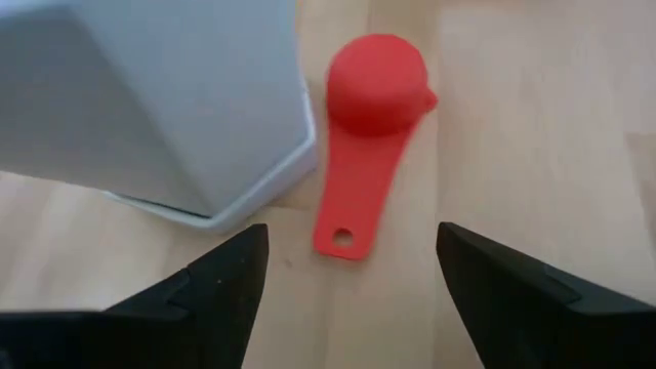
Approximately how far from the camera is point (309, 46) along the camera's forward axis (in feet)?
0.738

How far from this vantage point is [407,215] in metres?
0.167

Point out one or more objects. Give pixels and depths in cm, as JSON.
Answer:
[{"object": "red cup", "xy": [371, 122], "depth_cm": 17.5}]

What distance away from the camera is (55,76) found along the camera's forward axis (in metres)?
0.070

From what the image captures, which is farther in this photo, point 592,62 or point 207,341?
point 592,62

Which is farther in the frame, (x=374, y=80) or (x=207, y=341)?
(x=374, y=80)

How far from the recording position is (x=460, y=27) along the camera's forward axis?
0.692 feet

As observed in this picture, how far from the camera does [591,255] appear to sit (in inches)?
5.75

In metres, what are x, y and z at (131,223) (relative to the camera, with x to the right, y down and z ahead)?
(-0.112, 0.024, 0.190)

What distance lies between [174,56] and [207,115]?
25 millimetres

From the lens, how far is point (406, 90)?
16.7 centimetres

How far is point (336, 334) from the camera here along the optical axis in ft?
0.491

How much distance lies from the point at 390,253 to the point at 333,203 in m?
0.037

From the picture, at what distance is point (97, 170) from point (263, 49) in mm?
73

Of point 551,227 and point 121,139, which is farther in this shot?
point 551,227

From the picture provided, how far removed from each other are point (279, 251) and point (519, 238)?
116 millimetres

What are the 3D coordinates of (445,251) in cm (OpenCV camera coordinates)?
(3.6, 2.1, 10.1)

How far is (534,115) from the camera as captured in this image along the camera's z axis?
0.584 feet
